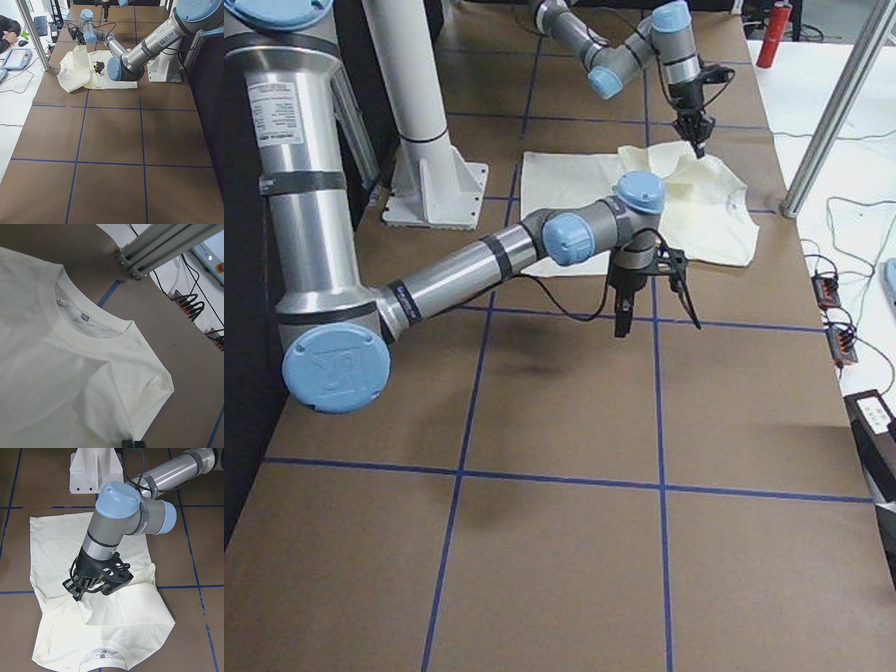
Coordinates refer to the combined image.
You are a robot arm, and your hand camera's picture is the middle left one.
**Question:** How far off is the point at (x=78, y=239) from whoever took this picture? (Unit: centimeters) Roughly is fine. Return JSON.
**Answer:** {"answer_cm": 41}

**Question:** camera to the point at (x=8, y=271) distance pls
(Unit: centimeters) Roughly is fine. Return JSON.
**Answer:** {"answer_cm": 35}

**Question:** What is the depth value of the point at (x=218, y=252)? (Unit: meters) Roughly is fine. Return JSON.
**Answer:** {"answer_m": 0.71}

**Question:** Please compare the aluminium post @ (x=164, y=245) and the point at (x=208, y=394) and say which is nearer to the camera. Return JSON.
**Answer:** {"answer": "aluminium post @ (x=164, y=245)"}

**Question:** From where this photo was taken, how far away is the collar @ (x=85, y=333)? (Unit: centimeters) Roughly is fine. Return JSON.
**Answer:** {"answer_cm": 39}

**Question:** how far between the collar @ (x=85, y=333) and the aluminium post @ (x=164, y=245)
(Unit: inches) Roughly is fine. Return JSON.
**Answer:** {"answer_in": 8}

